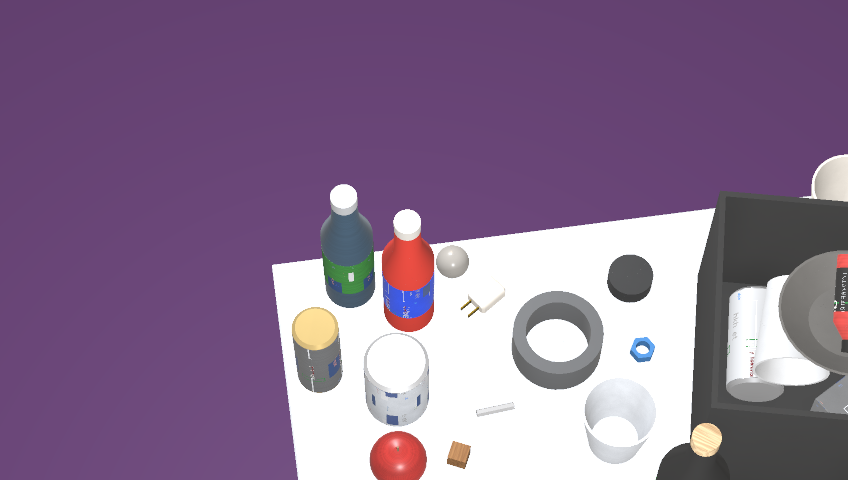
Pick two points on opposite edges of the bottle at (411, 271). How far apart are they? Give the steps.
Real size ~ 5.8 cm
Opposite edges: (382, 271), (433, 271)
Apparent size = 433 - 382 = 51 px
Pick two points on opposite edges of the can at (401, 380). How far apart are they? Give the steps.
Real size ~ 7.2 cm
Opposite edges: (364, 380), (428, 380)
Apparent size = 428 - 364 = 64 px
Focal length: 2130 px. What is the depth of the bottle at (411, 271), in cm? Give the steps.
Distance from the camera = focal length * real size / apparent size = 2130 * 5.8 / 51 = 242.2 cm
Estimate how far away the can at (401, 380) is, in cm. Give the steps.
Distance from the camera = focal length * real size / apparent size = 2130 * 7.2 / 64 = 239.6 cm
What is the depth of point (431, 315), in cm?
252.0
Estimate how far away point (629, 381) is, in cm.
240.3
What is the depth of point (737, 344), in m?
2.451
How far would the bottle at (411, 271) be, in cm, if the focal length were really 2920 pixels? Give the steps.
Distance from the camera = focal length * real size / apparent size = 2920 * 5.8 / 51 = 332.1 cm
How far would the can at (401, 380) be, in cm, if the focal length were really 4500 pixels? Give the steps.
Distance from the camera = focal length * real size / apparent size = 4500 * 7.2 / 64 = 506.2 cm
